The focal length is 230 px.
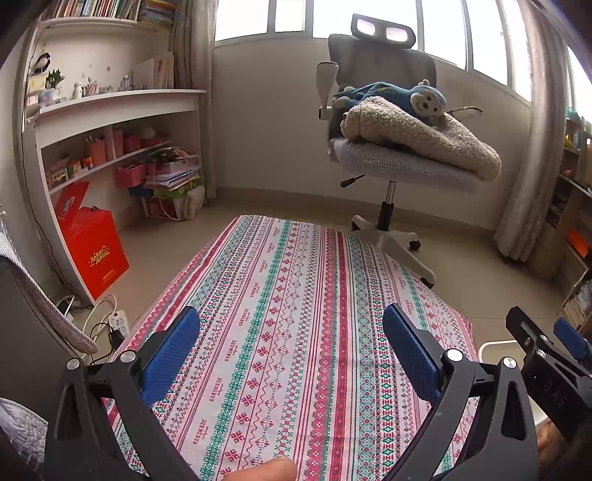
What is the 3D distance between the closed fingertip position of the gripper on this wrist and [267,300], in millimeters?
300

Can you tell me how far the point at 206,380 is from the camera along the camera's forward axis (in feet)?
0.90

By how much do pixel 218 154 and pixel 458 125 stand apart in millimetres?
1304

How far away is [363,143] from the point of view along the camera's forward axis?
536mm

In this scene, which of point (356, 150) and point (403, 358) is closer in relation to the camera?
point (403, 358)

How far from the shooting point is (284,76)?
1.01 meters

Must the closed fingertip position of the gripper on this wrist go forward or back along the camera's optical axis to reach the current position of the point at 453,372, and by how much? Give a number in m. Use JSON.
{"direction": "back", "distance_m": 0.076}

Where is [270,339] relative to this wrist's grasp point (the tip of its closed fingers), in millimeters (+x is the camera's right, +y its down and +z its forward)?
(-33, 116, 213)

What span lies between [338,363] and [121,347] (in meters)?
0.36

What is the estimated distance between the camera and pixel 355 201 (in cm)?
133.2

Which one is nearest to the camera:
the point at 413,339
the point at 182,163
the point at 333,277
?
the point at 413,339

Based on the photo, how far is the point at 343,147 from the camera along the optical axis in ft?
1.89

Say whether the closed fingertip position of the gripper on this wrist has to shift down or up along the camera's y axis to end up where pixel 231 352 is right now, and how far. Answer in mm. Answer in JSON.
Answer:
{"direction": "down", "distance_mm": 132}

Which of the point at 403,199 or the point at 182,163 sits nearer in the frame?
the point at 182,163

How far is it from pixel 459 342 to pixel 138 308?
0.96 meters

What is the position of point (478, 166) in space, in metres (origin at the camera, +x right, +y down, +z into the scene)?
(0.558, -0.235, 0.478)

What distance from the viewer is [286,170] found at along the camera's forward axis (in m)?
1.32

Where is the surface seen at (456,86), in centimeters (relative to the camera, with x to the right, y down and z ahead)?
(95.6, -91.8, 80.5)

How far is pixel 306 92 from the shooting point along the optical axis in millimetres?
1049

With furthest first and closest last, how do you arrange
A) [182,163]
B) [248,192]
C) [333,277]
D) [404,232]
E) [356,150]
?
[248,192] → [182,163] → [404,232] → [356,150] → [333,277]

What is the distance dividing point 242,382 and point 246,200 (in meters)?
1.29

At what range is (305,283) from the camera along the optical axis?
45.6 cm

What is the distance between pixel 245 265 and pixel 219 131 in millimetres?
1106

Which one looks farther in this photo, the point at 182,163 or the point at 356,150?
the point at 182,163

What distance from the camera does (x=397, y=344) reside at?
0.09m

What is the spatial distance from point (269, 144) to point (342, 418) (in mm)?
1321

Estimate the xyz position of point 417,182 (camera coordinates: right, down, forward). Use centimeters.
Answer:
(32.6, -16.0, 50.9)
